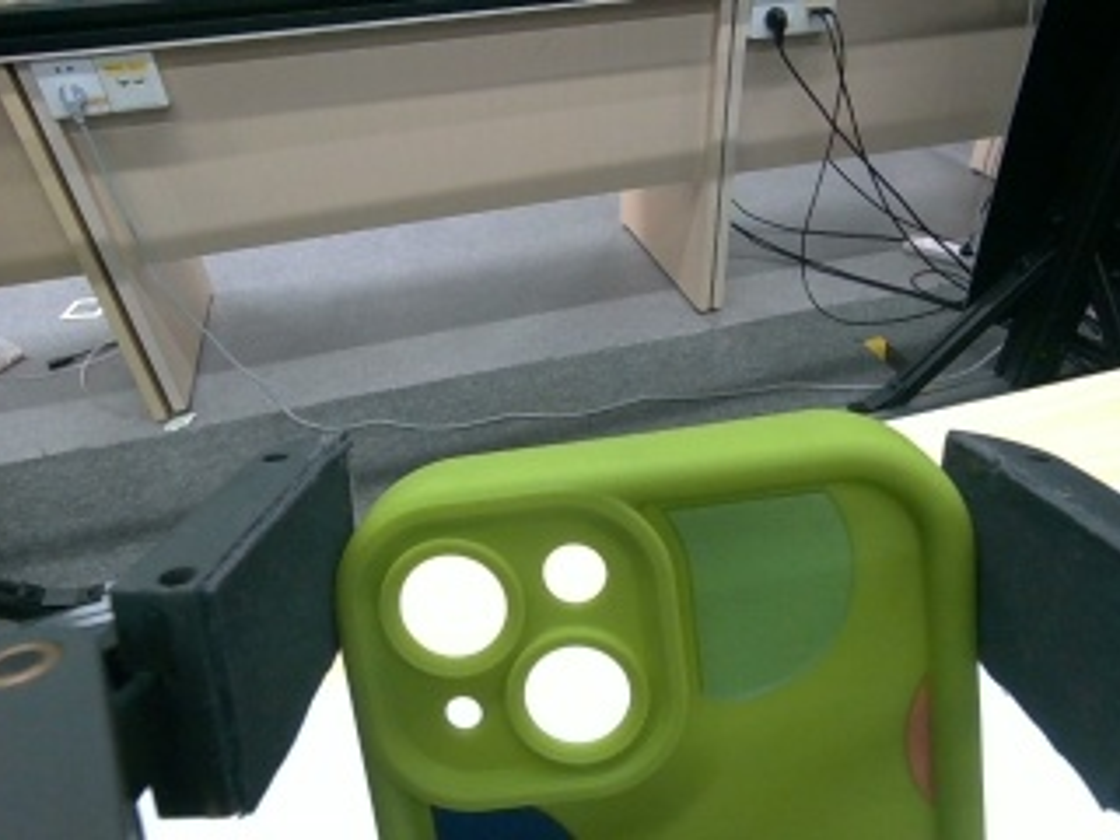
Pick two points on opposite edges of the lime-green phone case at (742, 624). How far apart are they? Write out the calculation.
Physical size ≈ 7.4 cm
Endpoints: (341, 624), (974, 624)
Apparent size = 974 - 341 = 633 px
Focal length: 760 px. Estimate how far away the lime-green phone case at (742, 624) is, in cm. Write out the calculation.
Distance from the camera = focal length · physical size / apparent size = 760 · 7.4 / 633 = 8.9 cm
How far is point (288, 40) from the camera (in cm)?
124.4
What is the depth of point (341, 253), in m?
2.119
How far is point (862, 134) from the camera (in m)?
1.588
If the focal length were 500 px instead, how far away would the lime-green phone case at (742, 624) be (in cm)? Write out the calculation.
Distance from the camera = focal length · physical size / apparent size = 500 · 7.4 / 633 = 5.8 cm
